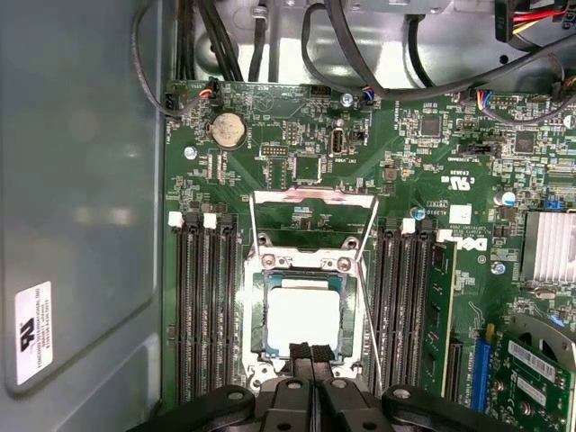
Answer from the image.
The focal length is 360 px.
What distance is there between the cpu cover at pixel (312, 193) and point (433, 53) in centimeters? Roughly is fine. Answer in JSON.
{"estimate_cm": 12}

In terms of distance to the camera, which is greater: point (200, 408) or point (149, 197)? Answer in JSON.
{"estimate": "point (149, 197)"}

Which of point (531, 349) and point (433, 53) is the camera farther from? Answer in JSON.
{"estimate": "point (433, 53)"}

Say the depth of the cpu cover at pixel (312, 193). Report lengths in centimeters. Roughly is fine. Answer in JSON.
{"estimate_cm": 21}

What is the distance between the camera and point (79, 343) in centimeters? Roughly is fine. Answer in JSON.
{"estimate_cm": 14}

